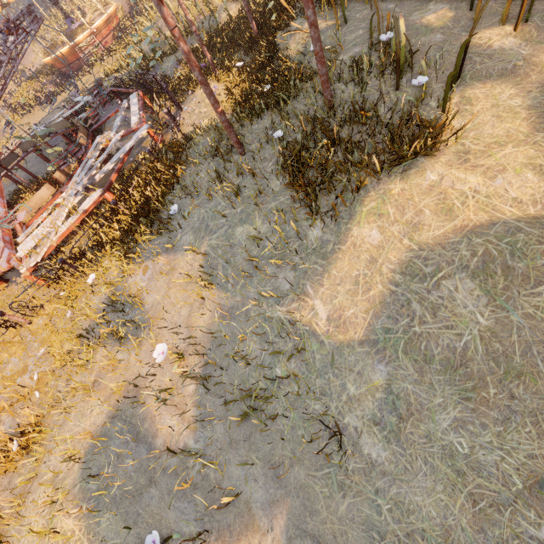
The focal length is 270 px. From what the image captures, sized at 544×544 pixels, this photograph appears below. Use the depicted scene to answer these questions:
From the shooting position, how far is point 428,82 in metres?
5.10

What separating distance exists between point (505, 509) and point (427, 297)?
6.81 feet

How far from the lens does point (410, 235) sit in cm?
389

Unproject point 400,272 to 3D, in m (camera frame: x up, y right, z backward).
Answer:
(-0.01, 1.77, -3.73)

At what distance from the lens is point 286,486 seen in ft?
10.9

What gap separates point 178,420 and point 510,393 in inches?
175

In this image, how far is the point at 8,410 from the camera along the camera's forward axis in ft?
19.4

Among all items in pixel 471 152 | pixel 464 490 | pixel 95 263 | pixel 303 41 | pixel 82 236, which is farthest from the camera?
pixel 303 41

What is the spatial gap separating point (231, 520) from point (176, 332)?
2851 mm

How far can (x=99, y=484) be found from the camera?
14.2 ft

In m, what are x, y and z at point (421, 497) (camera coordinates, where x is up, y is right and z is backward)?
(-2.24, 1.48, -2.70)

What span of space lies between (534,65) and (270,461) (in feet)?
24.0

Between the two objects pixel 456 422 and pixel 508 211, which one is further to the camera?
pixel 508 211

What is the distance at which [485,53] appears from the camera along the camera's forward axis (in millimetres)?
4973

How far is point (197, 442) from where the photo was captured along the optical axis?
163 inches

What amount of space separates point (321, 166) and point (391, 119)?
161 cm

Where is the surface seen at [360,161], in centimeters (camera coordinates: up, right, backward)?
(185, 149, -457)

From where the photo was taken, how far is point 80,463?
15.0 ft

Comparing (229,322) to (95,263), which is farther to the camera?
(95,263)

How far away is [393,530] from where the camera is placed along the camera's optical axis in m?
2.68

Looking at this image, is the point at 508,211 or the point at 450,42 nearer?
the point at 508,211

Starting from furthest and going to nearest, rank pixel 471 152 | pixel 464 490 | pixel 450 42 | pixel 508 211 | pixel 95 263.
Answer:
pixel 95 263
pixel 450 42
pixel 471 152
pixel 508 211
pixel 464 490

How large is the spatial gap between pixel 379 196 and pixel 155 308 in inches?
186
